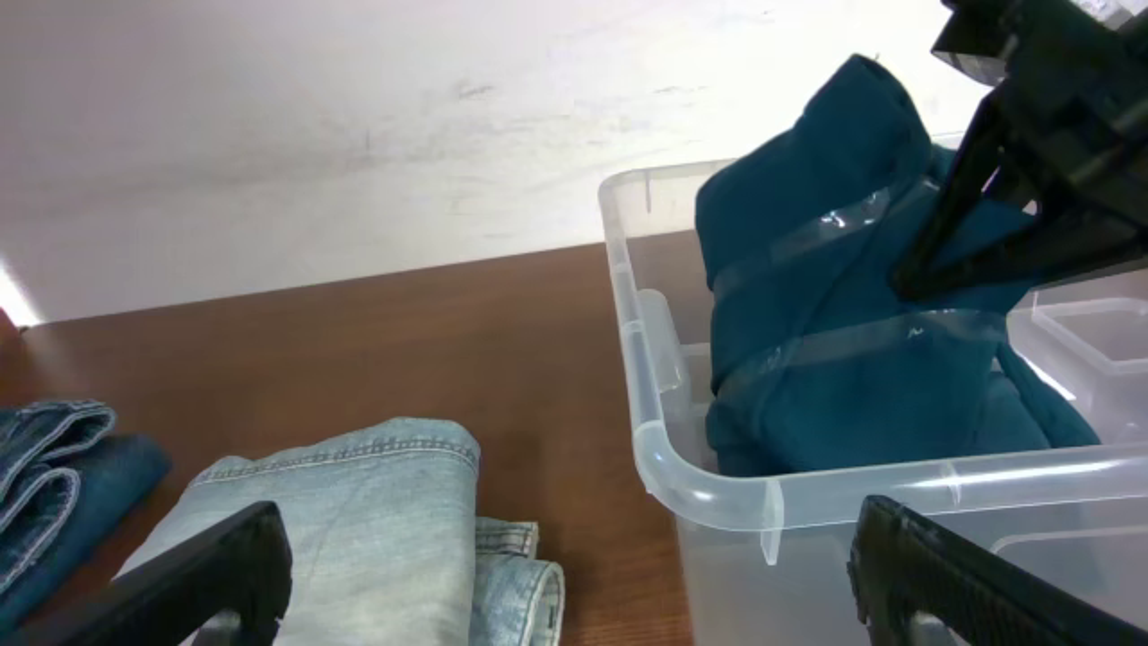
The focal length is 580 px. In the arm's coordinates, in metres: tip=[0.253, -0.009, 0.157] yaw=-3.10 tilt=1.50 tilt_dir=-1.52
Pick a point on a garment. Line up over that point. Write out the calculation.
Garment: at (78, 474)
Spot straight below the gripper: below the picture
Offset right in the picture ≈ -0.276 m
Offset up in the picture ≈ 0.157 m
Picture right, in the arm's axes = (cos(yaw), sin(yaw)) = (cos(-3.10), sin(-3.10)) = (-0.999, -0.042)
Picture up, in the arm's axes = (-sin(yaw), cos(yaw)) = (0.042, -0.999)
Move = offset right × picture right + offset up × picture up = -0.276 × (-0.999, -0.042) + 0.157 × (0.042, -0.999) = (0.282, -0.145) m
New position = tip + move = (0.253, -0.009) + (0.282, -0.145) = (0.535, -0.154) m
Distance to move = √(0.282² + (-0.145)²) = 0.317 m
Lined up before moving (within 0.02 m)? 0.317 ≥ 0.02, so no
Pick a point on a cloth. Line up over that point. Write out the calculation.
Cloth: at (417, 575)
Spot straight below the gripper: below the picture
Offset right in the picture ≈ -0.081 m
Offset up in the picture ≈ 0.092 m
Picture right, in the arm's axes = (cos(yaw), sin(yaw)) = (cos(-3.10), sin(-3.10)) = (-0.999, -0.042)
Picture up, in the arm's axes = (-sin(yaw), cos(yaw)) = (0.042, -0.999)
Move = offset right × picture right + offset up × picture up = -0.081 × (-0.999, -0.042) + 0.092 × (0.042, -0.999) = (0.085, -0.089) m
New position = tip + move = (0.253, -0.009) + (0.085, -0.089) = (0.338, -0.098) m
Distance to move = √(0.085² + (-0.089)²) = 0.123 m
Lined up before moving (within 0.02 m)? 0.123 ≥ 0.02, so no
